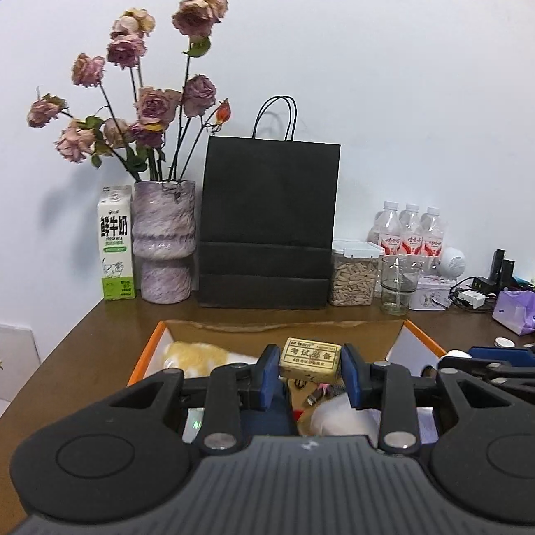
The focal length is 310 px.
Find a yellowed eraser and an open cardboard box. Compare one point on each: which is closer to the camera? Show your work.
Yellowed eraser: at (310, 357), depth ≈ 13.6 cm
Open cardboard box: at (417, 333), depth ≈ 38.8 cm
Comparison: 13.6 < 38.8
Closer: yellowed eraser
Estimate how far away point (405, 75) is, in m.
0.628
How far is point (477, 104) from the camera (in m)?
0.679
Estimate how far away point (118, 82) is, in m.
0.507
